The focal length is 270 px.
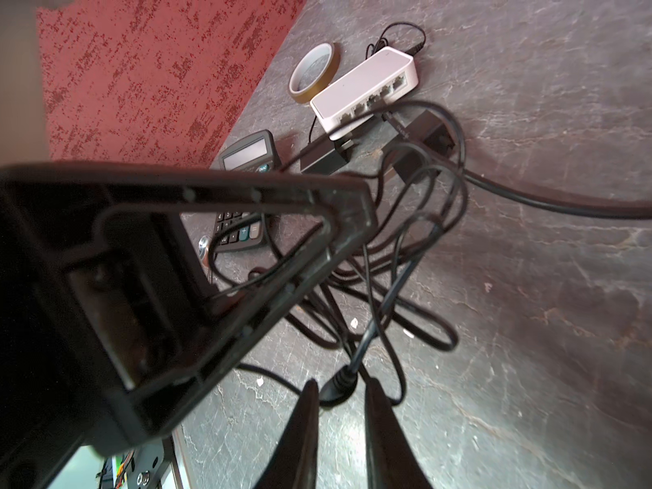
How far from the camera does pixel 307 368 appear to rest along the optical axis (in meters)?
0.24

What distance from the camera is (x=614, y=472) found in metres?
0.12

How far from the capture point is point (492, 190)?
0.634ft

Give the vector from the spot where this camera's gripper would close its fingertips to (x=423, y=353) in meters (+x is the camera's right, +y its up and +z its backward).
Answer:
(0.064, -0.022, -0.092)

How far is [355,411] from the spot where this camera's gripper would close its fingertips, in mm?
129

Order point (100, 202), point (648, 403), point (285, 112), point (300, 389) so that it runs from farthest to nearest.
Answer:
point (285, 112), point (300, 389), point (648, 403), point (100, 202)

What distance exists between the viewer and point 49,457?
0.211 feet

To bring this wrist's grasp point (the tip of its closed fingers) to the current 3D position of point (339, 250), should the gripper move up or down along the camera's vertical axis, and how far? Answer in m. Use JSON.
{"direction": "up", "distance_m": 0.046}

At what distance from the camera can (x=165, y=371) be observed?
6.9 cm

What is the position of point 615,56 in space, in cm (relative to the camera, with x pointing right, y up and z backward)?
(19.5, 11.9, -17.2)

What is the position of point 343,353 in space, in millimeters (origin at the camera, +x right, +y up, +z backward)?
(15, -83, -226)

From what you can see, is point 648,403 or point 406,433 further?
point 406,433

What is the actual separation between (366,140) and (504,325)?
0.707 ft

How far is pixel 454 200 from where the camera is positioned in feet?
0.69

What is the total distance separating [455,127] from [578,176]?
9.7 centimetres

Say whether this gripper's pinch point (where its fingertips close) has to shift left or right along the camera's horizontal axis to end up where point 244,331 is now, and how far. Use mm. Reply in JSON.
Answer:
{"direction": "left", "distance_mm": 25}

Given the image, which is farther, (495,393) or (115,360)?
(495,393)

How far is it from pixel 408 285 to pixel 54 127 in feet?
1.97

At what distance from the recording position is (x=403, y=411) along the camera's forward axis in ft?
0.60

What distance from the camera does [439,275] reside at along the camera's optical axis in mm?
198

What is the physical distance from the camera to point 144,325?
72 millimetres

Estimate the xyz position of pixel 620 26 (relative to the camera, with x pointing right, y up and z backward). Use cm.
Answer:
(20.3, 14.1, -17.7)

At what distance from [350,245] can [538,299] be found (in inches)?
5.66

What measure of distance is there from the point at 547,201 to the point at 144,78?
631mm

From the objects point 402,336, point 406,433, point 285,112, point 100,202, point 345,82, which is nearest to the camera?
point 100,202

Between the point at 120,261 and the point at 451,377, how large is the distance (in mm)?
182

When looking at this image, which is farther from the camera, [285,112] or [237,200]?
[285,112]
